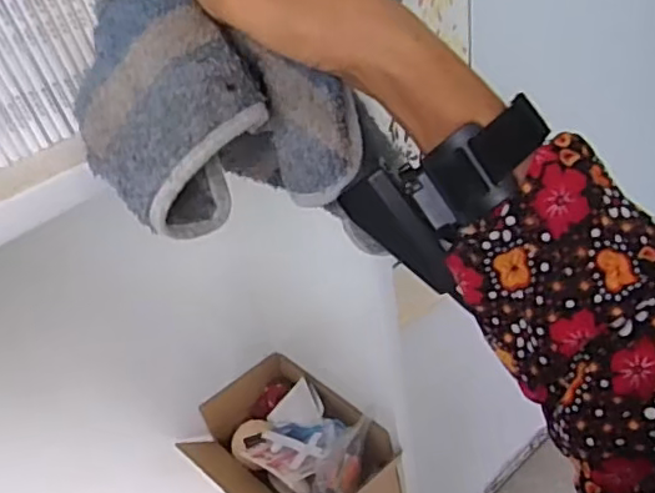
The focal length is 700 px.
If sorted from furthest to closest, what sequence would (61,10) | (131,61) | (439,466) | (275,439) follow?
(439,466)
(275,439)
(61,10)
(131,61)

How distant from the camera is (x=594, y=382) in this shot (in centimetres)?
27.5

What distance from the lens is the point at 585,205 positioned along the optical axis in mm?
278

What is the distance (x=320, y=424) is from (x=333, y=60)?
0.485 metres

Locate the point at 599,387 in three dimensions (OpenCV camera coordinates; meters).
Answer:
(0.113, 0.058, 0.275)

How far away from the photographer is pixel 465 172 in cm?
30.0

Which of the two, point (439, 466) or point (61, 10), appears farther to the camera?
point (439, 466)

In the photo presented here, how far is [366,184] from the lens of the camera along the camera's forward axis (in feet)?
1.097

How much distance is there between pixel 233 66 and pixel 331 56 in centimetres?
4.6

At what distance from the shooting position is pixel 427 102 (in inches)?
11.93

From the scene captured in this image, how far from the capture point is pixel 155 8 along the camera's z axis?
0.331m

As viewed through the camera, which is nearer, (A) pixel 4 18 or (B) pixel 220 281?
(A) pixel 4 18

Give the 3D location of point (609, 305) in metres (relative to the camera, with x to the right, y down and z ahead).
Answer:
(0.113, 0.023, 0.266)

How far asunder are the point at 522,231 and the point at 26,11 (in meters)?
0.240

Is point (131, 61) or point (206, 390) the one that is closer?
point (131, 61)

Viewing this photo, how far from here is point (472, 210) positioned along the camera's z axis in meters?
0.303

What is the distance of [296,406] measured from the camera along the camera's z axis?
0.759m

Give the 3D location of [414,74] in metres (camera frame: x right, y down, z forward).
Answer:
(0.038, -0.070, 0.301)

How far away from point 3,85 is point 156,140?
0.086m

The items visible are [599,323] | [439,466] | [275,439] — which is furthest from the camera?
[439,466]

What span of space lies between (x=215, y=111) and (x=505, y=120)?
12.3 centimetres

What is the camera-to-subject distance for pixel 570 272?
28.0cm

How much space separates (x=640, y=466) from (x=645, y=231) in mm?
99
